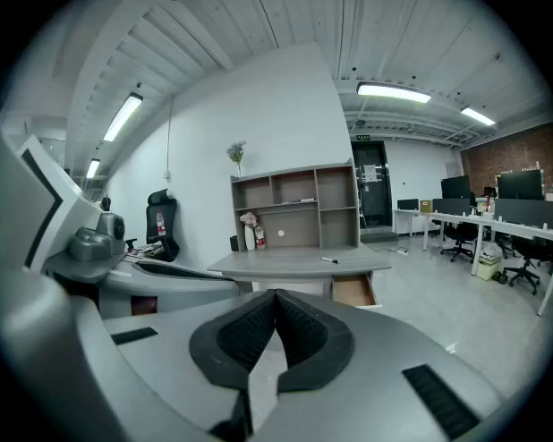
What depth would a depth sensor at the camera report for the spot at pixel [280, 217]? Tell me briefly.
1058 millimeters.

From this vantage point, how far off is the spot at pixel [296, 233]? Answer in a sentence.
Its depth is about 1042 millimeters.

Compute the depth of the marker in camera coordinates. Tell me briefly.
655 millimeters from the camera.

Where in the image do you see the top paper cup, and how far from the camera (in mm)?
I can't find the top paper cup in this picture.

